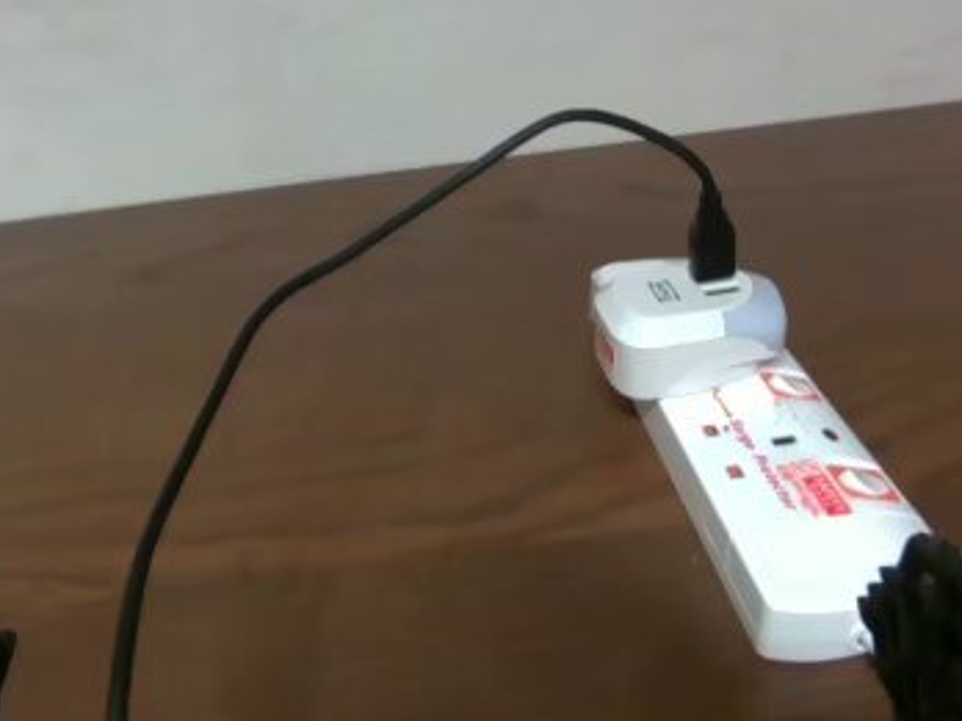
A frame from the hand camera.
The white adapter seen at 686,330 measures 7.2 centimeters across.
